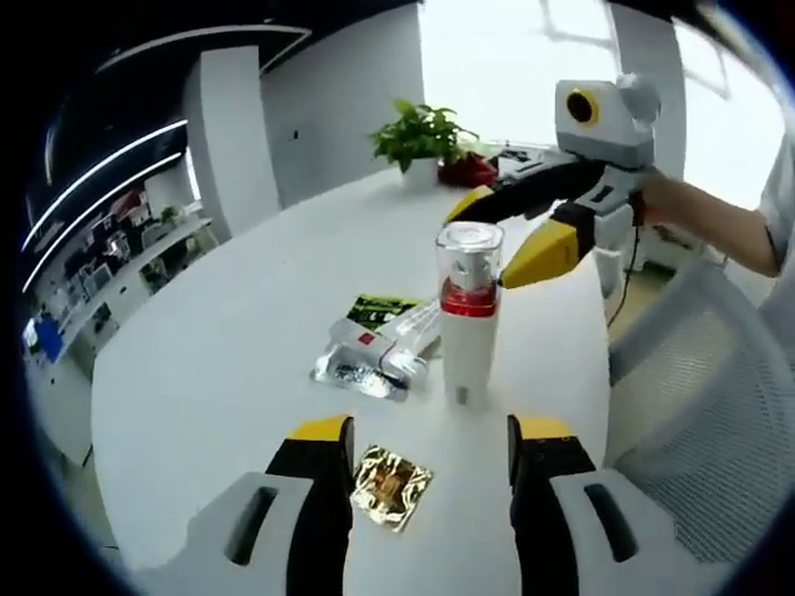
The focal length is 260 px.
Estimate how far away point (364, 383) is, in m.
0.268
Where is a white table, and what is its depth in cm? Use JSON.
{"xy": [224, 359], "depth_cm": 30.6}
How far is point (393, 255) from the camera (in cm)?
50.2
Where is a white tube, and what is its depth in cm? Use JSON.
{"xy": [410, 338], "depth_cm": 28.6}
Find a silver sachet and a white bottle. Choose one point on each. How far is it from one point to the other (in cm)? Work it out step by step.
Silver sachet: pixel (354, 370), depth ≈ 28.1 cm
White bottle: pixel (467, 335), depth ≈ 17.4 cm
Offset in the image plane ≈ 11.8 cm
Depth offset = 28.1 − 17.4 = 10.7 cm
Straight-line distance = √(offset in the image plane² + depth offset²) = √(11.8² + 10.7²) = 15.9 cm
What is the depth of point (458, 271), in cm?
15.1
